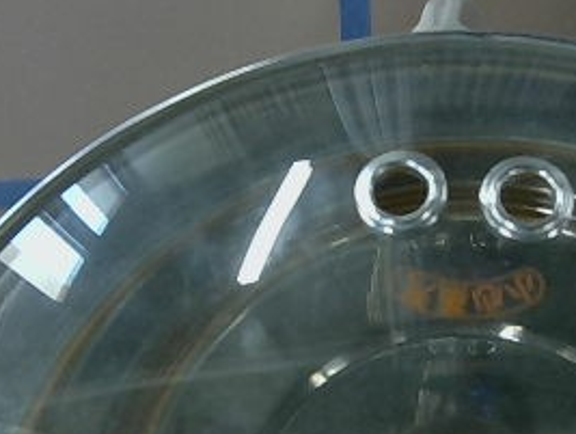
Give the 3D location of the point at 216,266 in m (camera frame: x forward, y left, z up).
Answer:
(0.256, 0.018, -0.013)

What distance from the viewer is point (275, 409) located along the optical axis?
28.1 centimetres

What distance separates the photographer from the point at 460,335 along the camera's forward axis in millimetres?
271

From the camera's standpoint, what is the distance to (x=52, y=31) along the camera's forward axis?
1.143ft

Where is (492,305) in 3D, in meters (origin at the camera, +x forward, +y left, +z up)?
(0.265, -0.055, -0.024)

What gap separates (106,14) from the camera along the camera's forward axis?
1.133 feet

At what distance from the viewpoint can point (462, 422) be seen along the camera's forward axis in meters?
0.274

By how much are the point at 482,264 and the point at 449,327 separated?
23 millimetres

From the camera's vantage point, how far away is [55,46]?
34.8 centimetres

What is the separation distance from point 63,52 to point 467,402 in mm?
180

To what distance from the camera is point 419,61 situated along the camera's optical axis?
0.215 meters

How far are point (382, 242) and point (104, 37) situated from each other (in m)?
0.139

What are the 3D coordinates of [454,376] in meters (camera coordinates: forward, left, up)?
(0.274, -0.046, -0.045)

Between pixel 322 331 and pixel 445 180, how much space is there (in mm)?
61

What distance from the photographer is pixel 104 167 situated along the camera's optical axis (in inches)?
8.80

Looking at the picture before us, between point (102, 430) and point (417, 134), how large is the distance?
0.110m

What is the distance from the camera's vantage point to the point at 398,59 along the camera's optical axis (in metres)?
0.215

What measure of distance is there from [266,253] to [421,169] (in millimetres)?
48
